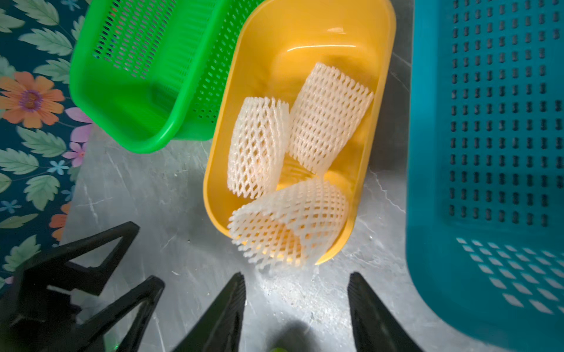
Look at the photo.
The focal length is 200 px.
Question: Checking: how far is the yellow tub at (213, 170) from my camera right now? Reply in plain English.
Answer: The camera sees the yellow tub at (213, 170) at a depth of 21.7 cm.

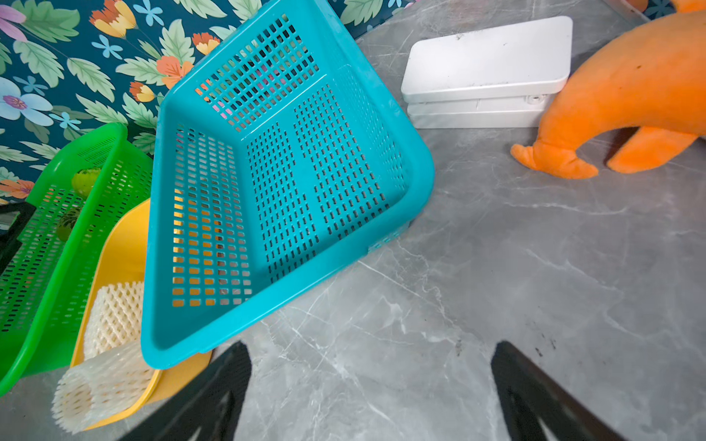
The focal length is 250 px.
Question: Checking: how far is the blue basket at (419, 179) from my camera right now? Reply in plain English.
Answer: The camera sees the blue basket at (419, 179) at a depth of 15.6 cm.

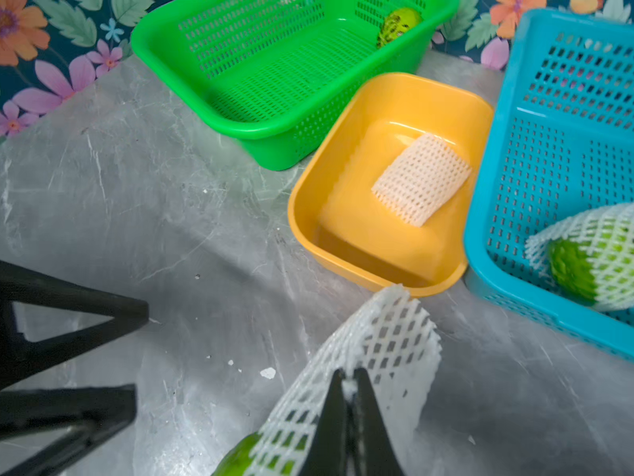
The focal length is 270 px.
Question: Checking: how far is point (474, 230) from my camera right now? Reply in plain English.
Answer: The camera sees point (474, 230) at a depth of 16.9 cm.

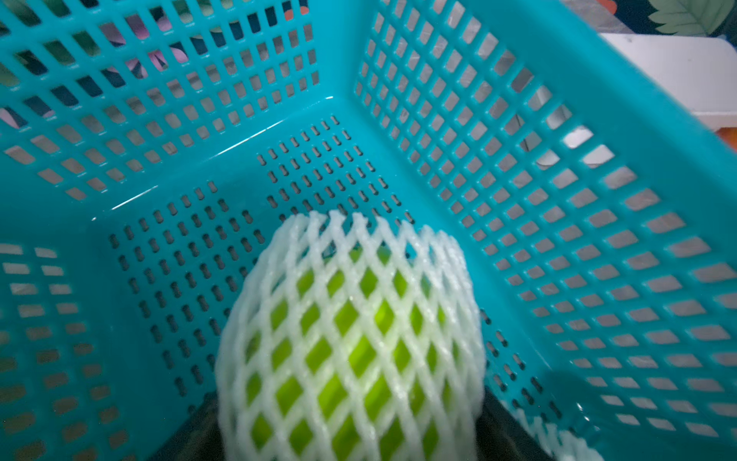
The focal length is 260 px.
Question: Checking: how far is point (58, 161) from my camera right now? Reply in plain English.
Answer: The camera sees point (58, 161) at a depth of 12.9 cm.

